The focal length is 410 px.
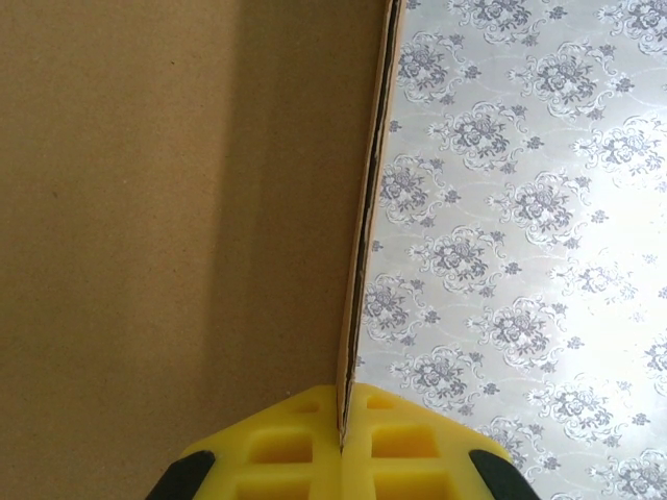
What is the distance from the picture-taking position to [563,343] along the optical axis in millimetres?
372

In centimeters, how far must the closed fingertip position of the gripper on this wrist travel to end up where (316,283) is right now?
3.1

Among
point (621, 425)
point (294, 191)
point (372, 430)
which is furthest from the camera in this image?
point (621, 425)

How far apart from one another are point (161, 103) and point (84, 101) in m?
0.023

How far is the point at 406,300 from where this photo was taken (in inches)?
15.54

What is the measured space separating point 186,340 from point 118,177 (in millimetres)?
52

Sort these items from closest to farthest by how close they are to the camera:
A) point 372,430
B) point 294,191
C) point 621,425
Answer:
point 372,430, point 294,191, point 621,425

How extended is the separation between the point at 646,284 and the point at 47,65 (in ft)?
1.448

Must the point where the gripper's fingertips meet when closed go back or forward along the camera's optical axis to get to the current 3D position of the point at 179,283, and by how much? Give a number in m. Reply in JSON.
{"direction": "forward", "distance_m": 0.026}

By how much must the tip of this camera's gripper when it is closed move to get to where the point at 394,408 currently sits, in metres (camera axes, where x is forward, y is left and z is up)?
(-0.016, -0.010, 0.005)

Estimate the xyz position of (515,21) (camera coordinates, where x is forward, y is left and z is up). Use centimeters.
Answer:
(36.7, -16.4, 20.9)

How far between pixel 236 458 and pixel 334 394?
0.091ft

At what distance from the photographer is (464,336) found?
38.7cm

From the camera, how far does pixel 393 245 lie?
395 mm

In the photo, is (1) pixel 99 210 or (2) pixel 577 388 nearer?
(1) pixel 99 210

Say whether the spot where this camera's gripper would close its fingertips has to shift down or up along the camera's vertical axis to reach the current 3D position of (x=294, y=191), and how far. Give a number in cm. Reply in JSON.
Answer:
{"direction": "up", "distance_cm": 5.2}

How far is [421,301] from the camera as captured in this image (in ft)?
1.287

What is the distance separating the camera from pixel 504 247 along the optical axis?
377 millimetres

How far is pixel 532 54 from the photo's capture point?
14.42 inches

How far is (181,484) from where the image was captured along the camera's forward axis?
5.7cm

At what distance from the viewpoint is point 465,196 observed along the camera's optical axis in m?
0.381

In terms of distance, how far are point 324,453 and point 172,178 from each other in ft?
0.283

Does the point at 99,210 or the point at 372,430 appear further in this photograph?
the point at 99,210

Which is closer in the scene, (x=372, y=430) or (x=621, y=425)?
(x=372, y=430)

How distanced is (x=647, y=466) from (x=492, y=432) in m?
0.134

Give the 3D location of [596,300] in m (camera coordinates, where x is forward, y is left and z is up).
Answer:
(0.365, -0.237, -0.045)

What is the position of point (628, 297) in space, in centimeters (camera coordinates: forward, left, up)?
(36.0, -26.3, -4.2)
